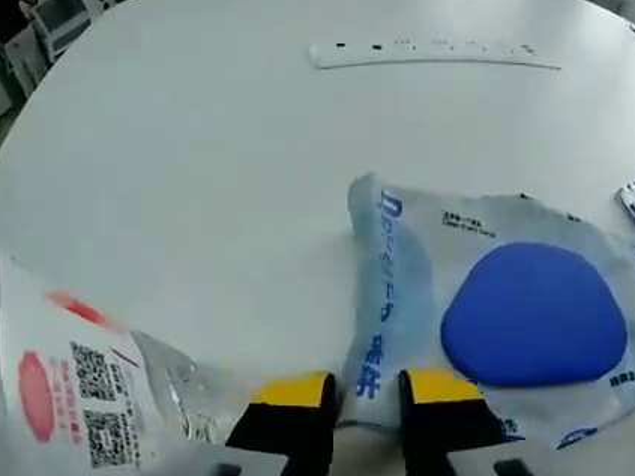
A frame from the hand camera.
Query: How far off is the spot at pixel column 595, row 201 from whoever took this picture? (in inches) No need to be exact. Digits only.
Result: 6
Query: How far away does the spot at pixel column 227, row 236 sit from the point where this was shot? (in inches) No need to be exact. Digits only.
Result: 6
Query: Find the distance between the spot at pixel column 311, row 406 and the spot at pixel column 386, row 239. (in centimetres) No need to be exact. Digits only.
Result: 7
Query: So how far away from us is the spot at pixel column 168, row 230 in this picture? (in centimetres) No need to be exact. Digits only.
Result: 17
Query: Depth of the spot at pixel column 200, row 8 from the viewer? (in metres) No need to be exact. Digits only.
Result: 0.36
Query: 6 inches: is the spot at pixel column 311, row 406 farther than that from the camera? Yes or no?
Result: No
